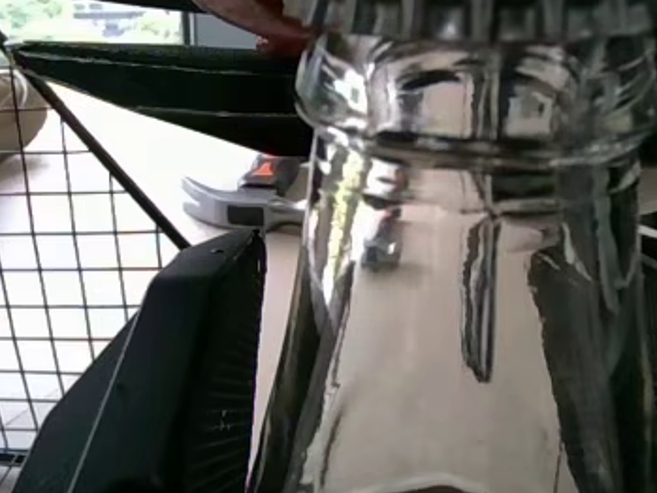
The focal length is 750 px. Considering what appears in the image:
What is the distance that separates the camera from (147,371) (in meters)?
0.069

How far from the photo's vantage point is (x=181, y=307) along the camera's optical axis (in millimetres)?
76

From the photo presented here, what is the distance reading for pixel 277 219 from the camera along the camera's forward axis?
445mm

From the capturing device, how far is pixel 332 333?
2.71 inches

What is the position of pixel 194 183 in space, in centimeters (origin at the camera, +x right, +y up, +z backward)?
(-8.3, 4.0, -46.9)

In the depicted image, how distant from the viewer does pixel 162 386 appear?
67mm

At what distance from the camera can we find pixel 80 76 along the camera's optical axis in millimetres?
111

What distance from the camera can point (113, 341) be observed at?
0.073 metres

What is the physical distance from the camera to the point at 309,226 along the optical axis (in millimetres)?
71

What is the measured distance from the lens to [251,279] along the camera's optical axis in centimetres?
9.9
